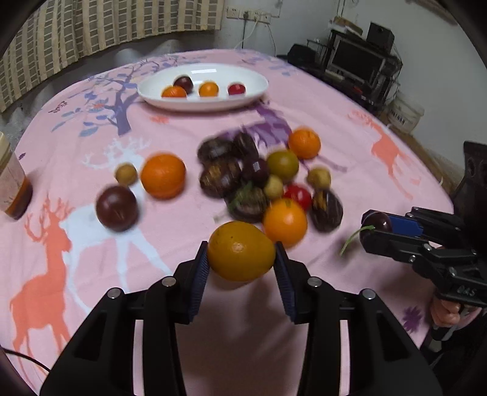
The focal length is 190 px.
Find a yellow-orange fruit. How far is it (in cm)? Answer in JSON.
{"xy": [240, 251], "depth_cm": 9.8}
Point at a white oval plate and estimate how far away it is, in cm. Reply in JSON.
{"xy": [243, 100], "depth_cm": 26.2}
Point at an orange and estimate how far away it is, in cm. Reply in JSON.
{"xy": [163, 175], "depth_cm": 15.4}
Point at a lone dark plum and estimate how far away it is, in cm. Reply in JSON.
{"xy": [117, 209], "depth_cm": 13.0}
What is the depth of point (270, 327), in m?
0.116
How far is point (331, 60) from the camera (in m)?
1.105
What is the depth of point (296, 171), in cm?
18.8
